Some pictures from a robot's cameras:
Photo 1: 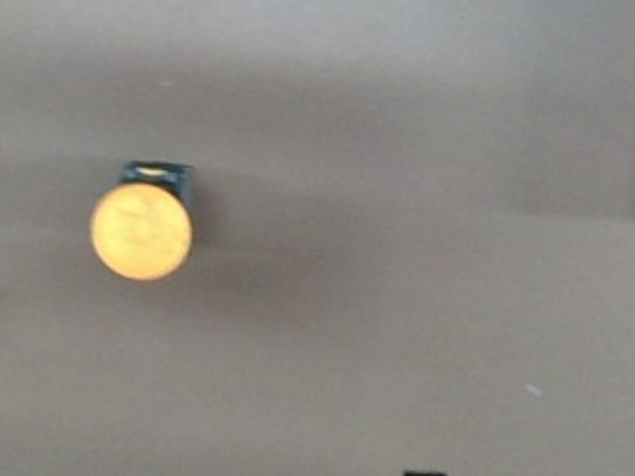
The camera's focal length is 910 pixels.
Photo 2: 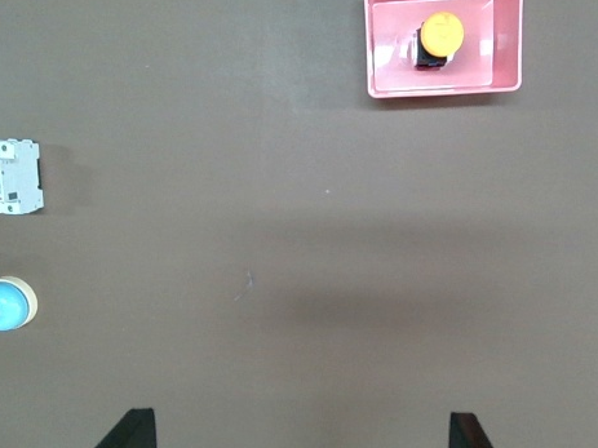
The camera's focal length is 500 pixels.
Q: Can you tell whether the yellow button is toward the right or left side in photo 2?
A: right
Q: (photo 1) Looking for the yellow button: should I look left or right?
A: left
